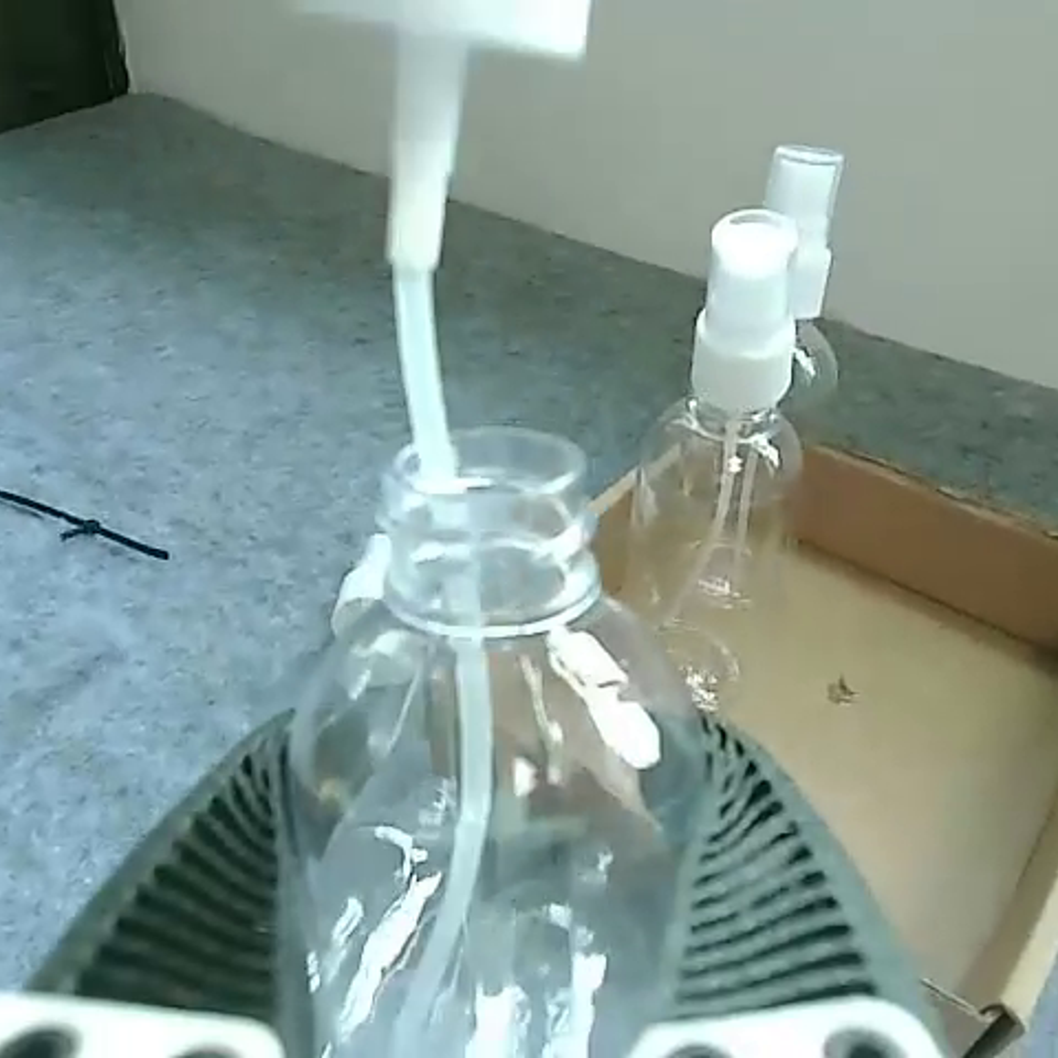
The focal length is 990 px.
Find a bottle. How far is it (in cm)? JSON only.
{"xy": [583, 772], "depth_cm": 9.8}
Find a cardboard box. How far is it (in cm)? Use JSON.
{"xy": [953, 688], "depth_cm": 30.4}
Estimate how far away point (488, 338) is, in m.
0.459
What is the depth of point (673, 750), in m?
0.103
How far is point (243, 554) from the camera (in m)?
0.339
